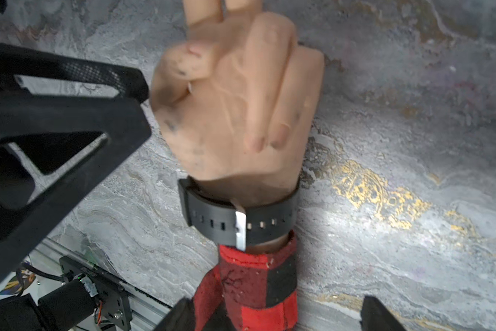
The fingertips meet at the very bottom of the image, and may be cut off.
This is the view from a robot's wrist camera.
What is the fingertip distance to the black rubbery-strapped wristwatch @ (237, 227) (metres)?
Around 0.046 m, I'd say.
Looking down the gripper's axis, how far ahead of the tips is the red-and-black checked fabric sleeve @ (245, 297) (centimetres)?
4.8 cm from the fingertips.
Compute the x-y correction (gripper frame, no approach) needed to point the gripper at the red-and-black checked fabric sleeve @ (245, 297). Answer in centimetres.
You'd move 2.4 cm left and 5.2 cm down.
